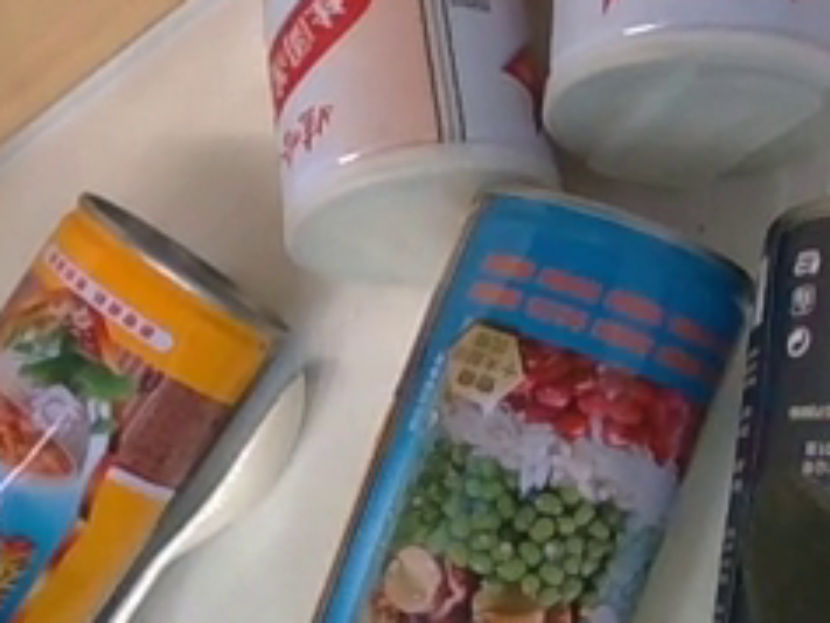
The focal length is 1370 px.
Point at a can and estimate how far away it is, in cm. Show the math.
Position in the image: (583, 330)
Edges: (354, 517), (628, 614)
Apparent span = sqrt((628 - 354)^2 + (614 - 517)^2) = 291 px
Physical span: about 5.7 cm
Depth = focal length * physical span / apparent span = 1370 * 5.7 / 291 = 26.8 cm
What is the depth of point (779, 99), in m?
0.274
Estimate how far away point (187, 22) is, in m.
0.416
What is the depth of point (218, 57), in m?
0.409
